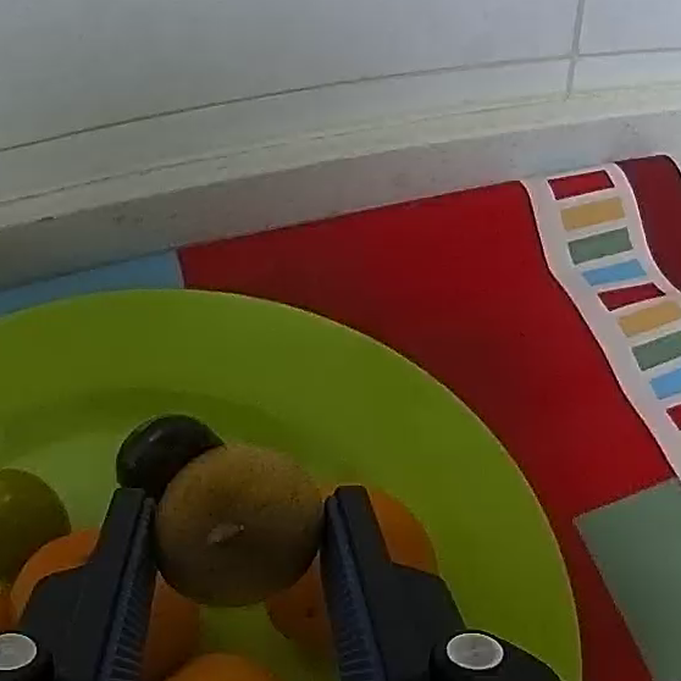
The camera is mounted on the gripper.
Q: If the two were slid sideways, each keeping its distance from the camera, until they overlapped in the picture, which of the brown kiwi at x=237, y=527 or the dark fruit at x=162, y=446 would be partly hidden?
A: the dark fruit
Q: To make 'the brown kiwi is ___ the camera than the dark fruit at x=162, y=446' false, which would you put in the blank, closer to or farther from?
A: farther from
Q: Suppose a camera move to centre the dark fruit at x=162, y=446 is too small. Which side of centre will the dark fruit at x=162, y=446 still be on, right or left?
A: left
